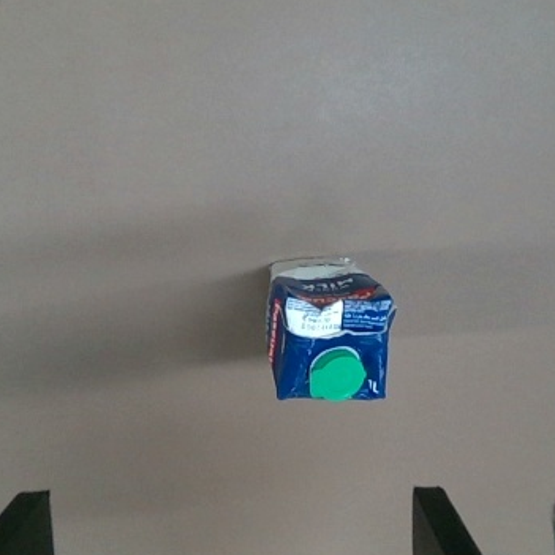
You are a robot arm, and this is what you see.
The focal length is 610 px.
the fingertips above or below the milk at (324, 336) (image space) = Below
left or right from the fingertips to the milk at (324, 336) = Right
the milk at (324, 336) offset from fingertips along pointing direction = 20 cm
